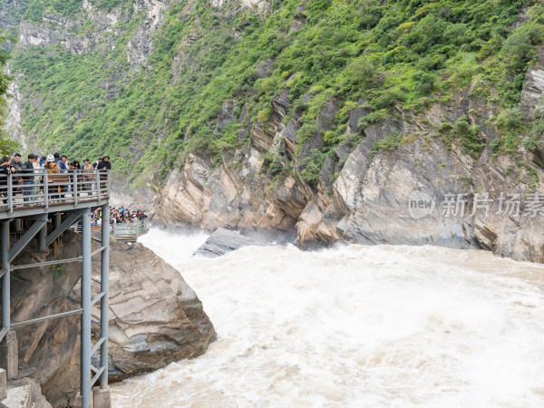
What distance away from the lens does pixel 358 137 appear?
28862 millimetres

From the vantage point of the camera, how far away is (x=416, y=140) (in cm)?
2686

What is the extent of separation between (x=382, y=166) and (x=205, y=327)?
16999 mm

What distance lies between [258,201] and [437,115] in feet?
49.1

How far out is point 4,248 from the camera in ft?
26.8

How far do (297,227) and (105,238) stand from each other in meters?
20.2

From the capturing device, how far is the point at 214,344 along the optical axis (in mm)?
14367

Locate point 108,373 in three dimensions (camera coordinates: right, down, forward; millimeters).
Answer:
(-4798, 4954, 12074)

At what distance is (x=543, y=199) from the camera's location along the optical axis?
21.6 metres

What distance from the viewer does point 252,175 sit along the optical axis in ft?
119

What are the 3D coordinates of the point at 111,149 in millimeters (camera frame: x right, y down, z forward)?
(-23886, -8188, 61500)

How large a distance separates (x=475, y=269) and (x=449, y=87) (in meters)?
12.4

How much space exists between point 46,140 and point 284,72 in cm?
5271

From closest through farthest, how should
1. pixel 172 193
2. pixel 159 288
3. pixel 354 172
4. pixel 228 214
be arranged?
pixel 159 288 → pixel 354 172 → pixel 228 214 → pixel 172 193

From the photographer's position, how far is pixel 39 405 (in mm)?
7904

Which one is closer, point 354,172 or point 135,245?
point 135,245

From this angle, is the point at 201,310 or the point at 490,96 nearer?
the point at 201,310

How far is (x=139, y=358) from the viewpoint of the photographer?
12505mm

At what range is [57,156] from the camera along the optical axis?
496 inches

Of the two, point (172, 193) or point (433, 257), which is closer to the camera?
point (433, 257)

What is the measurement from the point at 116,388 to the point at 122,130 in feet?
187

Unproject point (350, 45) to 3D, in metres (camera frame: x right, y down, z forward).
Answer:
(6.54, -13.28, 35.81)

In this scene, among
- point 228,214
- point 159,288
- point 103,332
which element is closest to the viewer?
point 103,332
